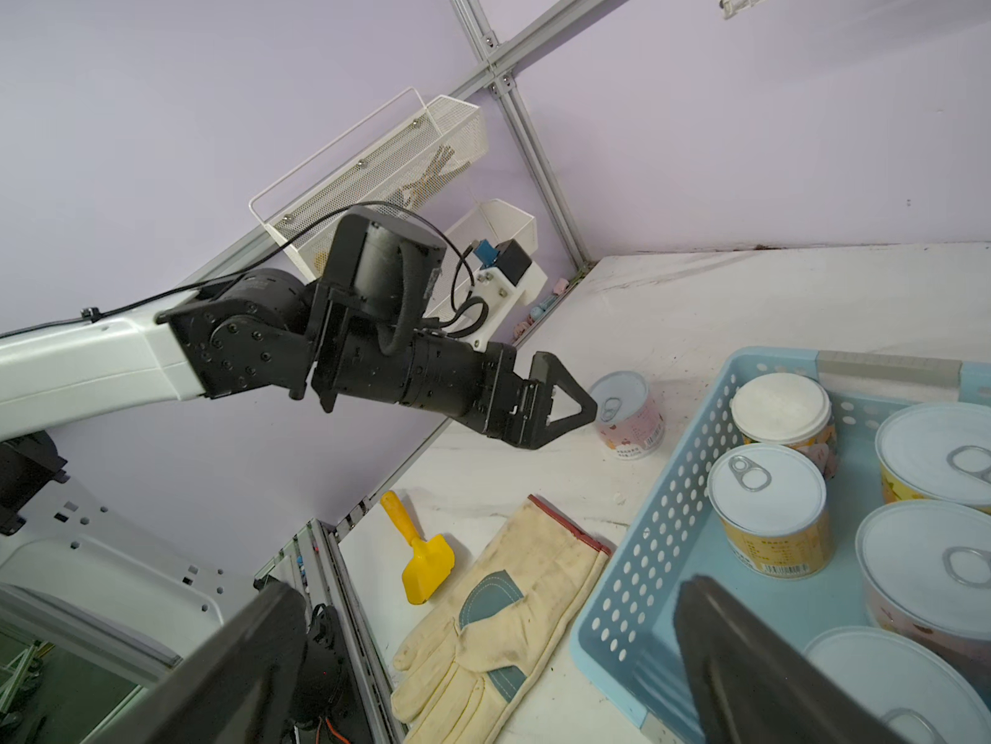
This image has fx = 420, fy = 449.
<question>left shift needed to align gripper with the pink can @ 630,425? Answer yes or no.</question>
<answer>no</answer>
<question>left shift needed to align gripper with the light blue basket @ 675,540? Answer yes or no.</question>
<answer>no</answer>
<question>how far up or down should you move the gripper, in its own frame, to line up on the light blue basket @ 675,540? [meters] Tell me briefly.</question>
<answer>It's 0.195 m down.</answer>
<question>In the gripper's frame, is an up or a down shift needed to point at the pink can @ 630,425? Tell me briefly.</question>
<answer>You'd move down.</answer>
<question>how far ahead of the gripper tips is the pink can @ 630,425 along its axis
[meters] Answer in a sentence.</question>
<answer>To be level with the pink can @ 630,425, the gripper must still advance 0.309 m.</answer>
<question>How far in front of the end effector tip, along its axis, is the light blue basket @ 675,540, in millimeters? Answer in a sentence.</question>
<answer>Along where the gripper points, the separation between its tips and the light blue basket @ 675,540 is 192 mm.</answer>
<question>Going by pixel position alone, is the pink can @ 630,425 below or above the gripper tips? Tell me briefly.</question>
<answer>In the 2D image, the pink can @ 630,425 is above the gripper tips.</answer>
